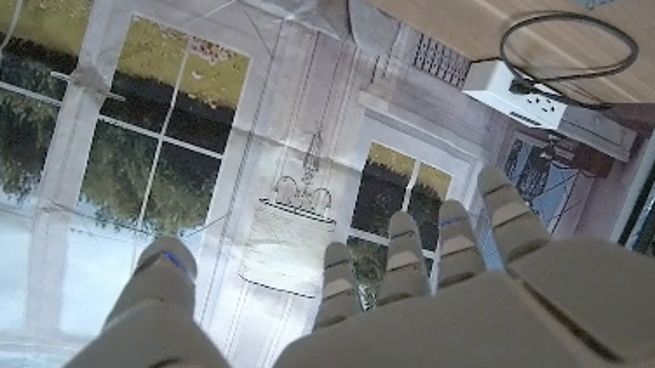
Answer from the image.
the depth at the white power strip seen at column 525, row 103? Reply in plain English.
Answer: The white power strip seen at column 525, row 103 sits about 55.7 cm away.
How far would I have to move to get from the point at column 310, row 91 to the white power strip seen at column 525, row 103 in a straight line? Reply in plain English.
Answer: Close to 31.1 cm.
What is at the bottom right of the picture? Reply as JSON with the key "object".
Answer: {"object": "robot hand"}
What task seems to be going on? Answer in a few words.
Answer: Possibly reaching toward a power strip.
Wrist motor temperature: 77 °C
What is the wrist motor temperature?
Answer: The wrist motor temperature is 77 °C.
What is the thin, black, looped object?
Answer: It is a black cable.
